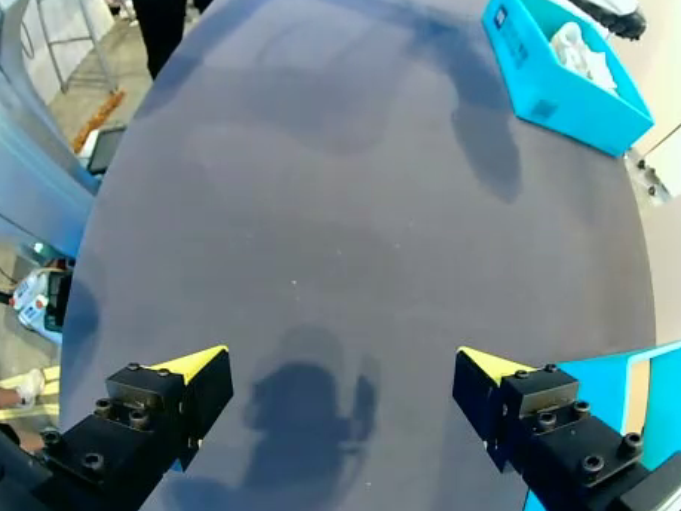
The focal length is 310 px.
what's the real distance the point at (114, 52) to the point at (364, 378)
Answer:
~2.561 m.
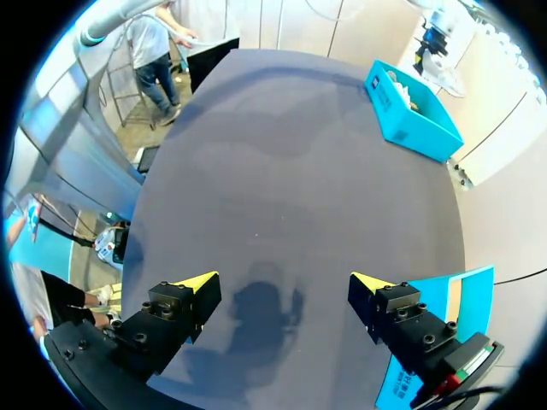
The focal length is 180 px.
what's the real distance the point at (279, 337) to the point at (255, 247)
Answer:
~0.183 m.
